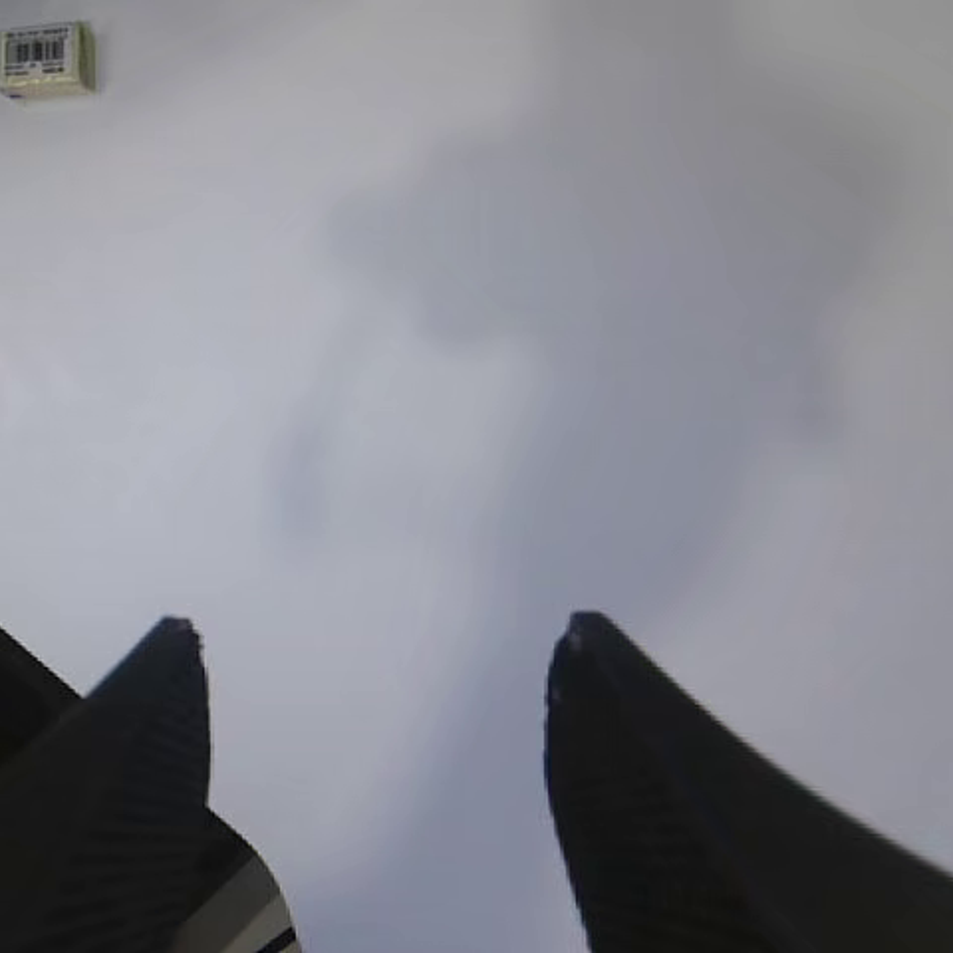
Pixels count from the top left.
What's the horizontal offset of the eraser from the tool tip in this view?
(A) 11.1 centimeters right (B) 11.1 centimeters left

(B) 11.1 centimeters left

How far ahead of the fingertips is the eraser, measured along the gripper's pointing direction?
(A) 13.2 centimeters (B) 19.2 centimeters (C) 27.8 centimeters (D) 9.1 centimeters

(C) 27.8 centimeters

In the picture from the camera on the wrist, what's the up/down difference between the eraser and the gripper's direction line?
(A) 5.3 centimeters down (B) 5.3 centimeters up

(B) 5.3 centimeters up

